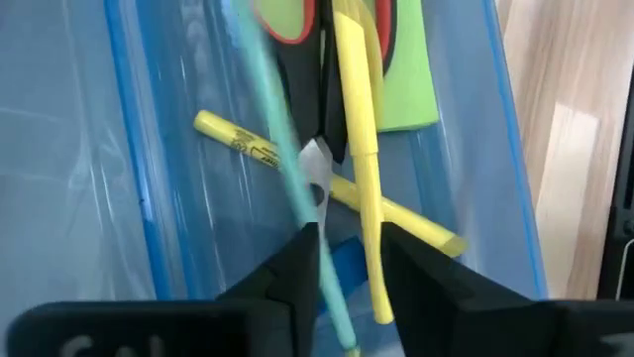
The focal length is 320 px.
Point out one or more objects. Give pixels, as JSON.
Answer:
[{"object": "thin teal pencil", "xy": [291, 173]}]

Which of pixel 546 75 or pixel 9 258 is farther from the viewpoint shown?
pixel 546 75

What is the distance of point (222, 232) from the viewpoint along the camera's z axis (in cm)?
13.8

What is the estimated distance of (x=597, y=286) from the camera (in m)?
0.184

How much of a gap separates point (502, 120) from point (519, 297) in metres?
0.141

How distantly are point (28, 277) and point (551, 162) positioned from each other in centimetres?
25.2

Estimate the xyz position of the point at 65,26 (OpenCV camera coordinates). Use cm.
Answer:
(-10.1, -6.2, 12.6)

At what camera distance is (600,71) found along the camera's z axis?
0.190m

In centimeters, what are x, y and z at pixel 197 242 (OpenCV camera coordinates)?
(-5.2, 2.6, 13.5)

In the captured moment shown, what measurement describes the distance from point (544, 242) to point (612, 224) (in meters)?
0.050

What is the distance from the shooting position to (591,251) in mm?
184

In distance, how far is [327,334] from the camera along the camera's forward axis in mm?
143

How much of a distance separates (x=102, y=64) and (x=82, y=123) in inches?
0.98

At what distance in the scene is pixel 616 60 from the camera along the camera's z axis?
0.193 m

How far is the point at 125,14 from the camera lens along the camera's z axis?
0.131m

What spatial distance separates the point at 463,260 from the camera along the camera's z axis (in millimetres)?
163
